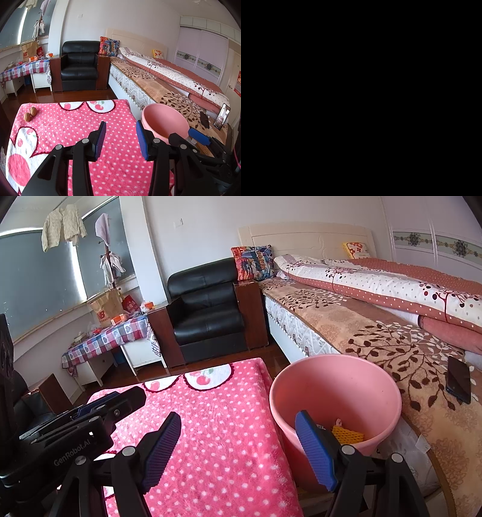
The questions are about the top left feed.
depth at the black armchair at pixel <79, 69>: 1.21 m.
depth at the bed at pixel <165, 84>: 0.73 m.
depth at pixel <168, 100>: 0.52 m.
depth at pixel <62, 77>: 1.10 m.
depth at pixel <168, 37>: 2.02 m.
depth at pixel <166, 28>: 1.84 m.
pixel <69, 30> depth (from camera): 1.26 m.
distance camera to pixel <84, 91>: 1.37 m.
